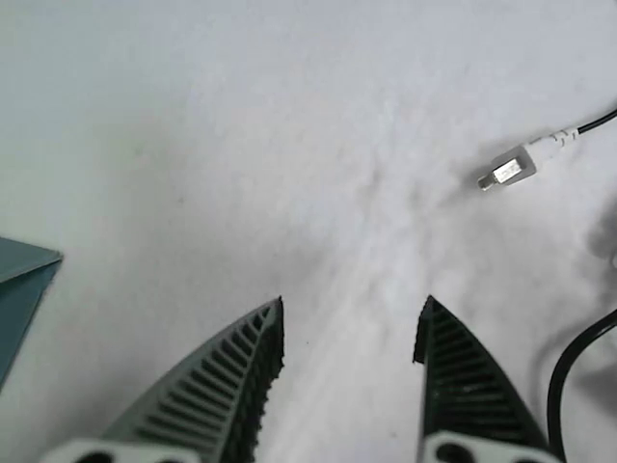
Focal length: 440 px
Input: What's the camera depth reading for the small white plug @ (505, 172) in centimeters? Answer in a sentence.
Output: Measured from the camera, the small white plug @ (505, 172) is 16.4 centimeters away.
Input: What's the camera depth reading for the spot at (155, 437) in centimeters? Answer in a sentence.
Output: Measured from the camera, the spot at (155, 437) is 8.0 centimeters away.
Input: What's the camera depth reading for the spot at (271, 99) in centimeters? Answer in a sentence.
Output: Measured from the camera, the spot at (271, 99) is 19.2 centimeters away.
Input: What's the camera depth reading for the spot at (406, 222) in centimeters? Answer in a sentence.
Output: Measured from the camera, the spot at (406, 222) is 17.4 centimeters away.
